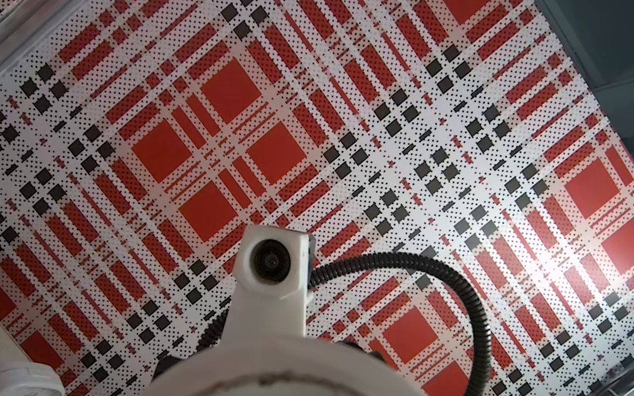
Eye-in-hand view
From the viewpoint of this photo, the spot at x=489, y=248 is 0.667 m away.
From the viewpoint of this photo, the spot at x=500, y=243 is 0.669 m away.
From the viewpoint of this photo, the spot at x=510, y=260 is 0.672 m away.
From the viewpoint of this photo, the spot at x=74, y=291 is 0.602 m away.
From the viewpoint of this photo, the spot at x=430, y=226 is 0.656 m away.
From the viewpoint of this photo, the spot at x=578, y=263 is 0.686 m away.
